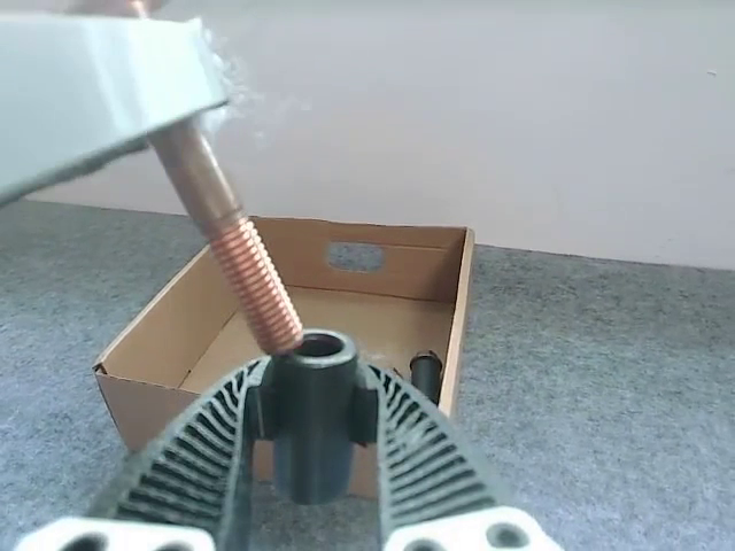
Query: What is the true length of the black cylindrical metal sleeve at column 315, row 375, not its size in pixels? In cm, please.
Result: 3.9
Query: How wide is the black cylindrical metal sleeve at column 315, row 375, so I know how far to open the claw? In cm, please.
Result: 1.5
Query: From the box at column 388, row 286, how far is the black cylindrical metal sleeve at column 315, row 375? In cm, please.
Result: 29.8
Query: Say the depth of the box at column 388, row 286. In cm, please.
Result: 40.0
